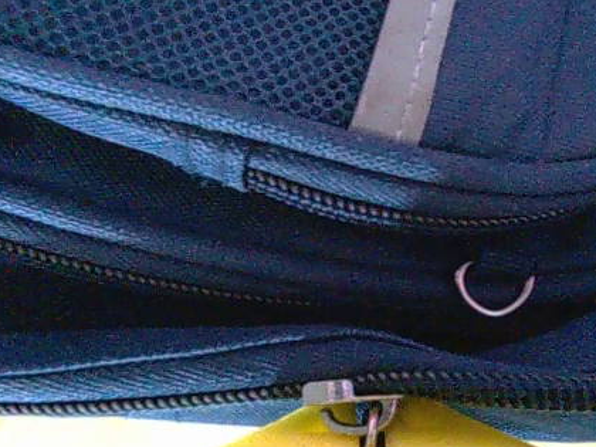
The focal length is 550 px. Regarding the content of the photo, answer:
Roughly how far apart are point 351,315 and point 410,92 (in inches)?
1.79

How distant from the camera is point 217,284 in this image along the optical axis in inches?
4.18

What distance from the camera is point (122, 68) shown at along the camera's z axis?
8.6 cm

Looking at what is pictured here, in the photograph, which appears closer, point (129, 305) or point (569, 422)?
point (569, 422)

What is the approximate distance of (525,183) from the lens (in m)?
0.09

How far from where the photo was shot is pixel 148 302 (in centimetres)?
12.0

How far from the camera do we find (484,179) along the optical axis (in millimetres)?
85

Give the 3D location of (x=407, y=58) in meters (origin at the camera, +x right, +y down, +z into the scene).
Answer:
(0.018, -0.027, 0.089)

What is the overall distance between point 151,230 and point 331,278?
0.111ft

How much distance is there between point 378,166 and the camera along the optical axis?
0.08 metres

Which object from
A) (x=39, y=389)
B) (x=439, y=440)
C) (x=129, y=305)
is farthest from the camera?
(x=129, y=305)

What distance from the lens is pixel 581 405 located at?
0.08 m

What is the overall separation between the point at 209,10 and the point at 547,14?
5.8 cm

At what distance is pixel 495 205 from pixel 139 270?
64 millimetres

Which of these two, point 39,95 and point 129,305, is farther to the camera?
point 129,305

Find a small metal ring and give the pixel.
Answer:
(494, 287)

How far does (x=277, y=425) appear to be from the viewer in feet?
0.27

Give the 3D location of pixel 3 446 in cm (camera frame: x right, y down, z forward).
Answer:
(-8.5, 6.4, 17.1)
